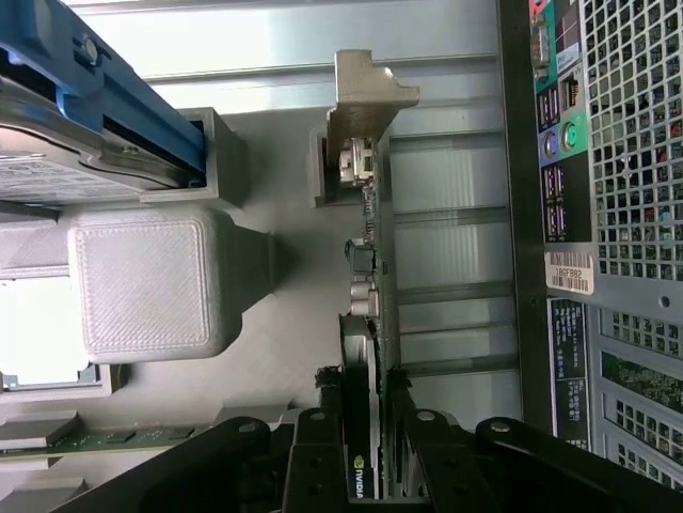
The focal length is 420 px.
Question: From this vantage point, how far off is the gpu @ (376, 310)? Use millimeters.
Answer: Close to 151 mm.

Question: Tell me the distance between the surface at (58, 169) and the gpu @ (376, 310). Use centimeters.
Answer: They're about 11.1 cm apart.

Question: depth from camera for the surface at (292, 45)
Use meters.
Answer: 0.218 m from the camera.

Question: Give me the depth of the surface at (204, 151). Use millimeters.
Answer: Depth: 174 mm.

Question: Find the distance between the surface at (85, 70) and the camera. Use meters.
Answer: It's 0.088 m away.

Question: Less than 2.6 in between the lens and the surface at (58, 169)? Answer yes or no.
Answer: No

